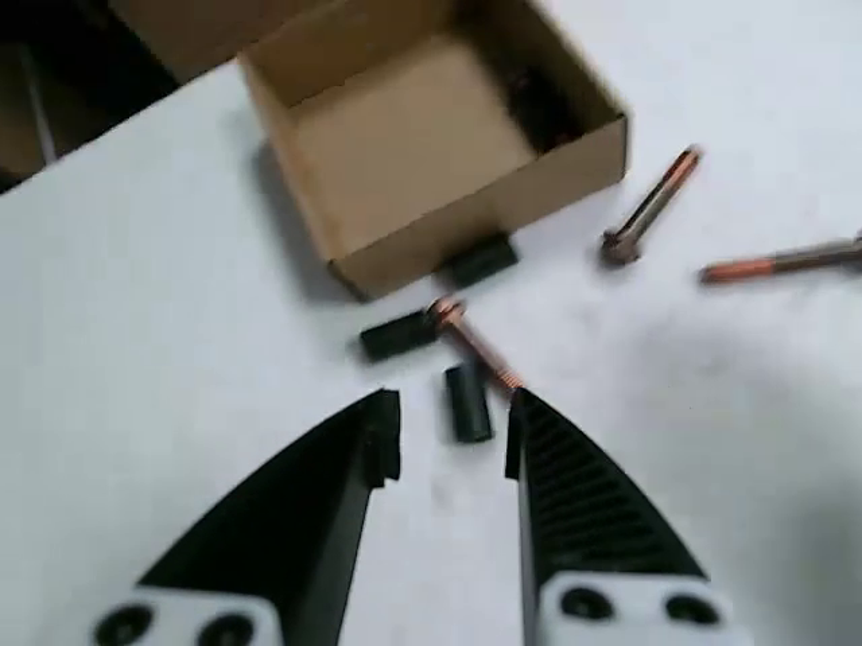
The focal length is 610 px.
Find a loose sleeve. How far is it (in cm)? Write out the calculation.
Pixel: (469, 400)
Endpoints: (461, 364), (474, 442)
Size in the image = sqrt((474 - 461)^2 + (442 - 364)^2) = 79 px
Real size ≈ 3.6 cm
Distance = focal length * real size / size in the image = 610 * 3.6 / 79 = 27.8 cm
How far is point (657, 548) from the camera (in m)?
0.087
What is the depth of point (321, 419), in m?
0.292
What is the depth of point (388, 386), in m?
0.290
